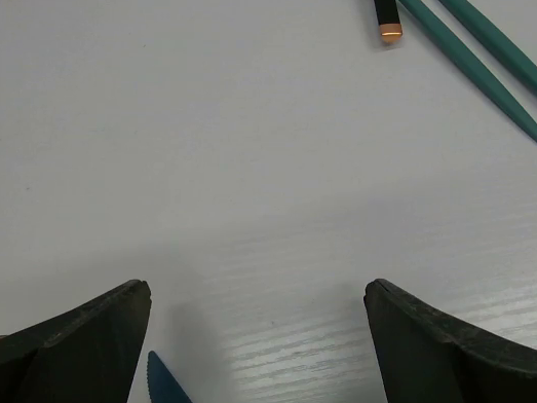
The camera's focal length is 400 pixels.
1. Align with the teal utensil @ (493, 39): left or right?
Right
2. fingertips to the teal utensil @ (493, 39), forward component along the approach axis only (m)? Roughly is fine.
Around 0.11 m
